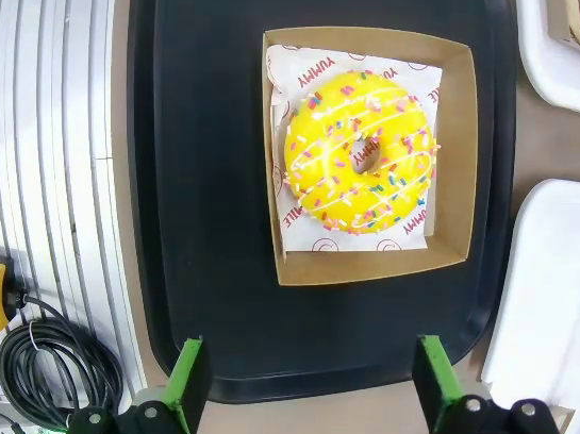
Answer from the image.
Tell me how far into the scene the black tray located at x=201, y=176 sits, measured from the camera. 230 millimetres.
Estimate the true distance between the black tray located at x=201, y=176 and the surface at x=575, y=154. 321 millimetres.
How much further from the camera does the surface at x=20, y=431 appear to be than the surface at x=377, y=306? 78 millimetres.
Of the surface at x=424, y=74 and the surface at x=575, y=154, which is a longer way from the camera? The surface at x=575, y=154.
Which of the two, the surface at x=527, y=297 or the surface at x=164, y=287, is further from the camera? The surface at x=527, y=297.
